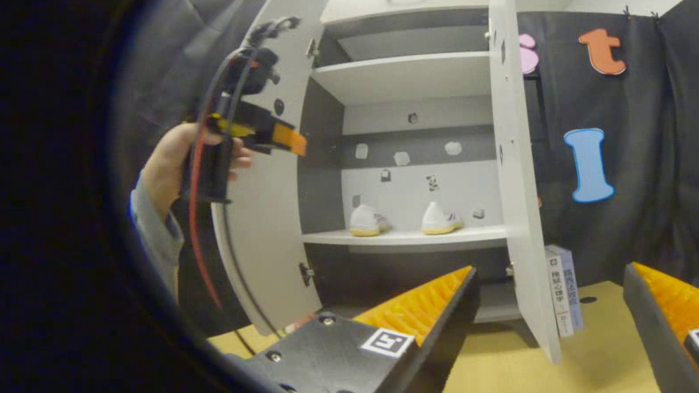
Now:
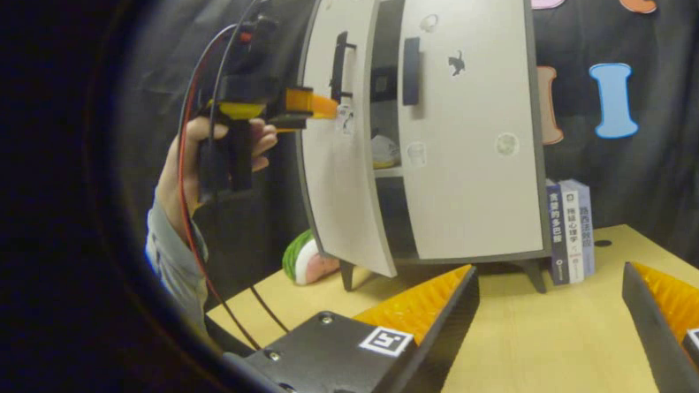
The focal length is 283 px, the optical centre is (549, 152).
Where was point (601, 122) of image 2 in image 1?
[577, 187]
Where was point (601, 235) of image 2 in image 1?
[586, 292]
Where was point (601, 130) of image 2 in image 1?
[578, 195]
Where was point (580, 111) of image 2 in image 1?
[556, 178]
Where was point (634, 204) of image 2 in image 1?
[615, 261]
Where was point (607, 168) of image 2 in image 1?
[586, 231]
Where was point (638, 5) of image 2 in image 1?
[608, 67]
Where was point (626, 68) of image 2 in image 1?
[598, 133]
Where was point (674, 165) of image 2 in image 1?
[651, 221]
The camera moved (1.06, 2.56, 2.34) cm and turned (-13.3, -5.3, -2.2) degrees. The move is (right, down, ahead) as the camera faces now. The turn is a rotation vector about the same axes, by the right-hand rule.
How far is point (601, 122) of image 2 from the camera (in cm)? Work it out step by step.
In image 1: (577, 187)
Lens distortion: small
Corrected for the turn = (577, 187) rotated by (13.3, 5.3, 2.2) degrees = (604, 123)
Disparity in x = 604 - 601 = 3 px, too small to triangulate
Estimated depth ≈ 101.6 cm
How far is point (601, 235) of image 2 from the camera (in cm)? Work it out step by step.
In image 1: (586, 292)
Lens distortion: too large to triangulate
Estimated depth ≈ 95.9 cm
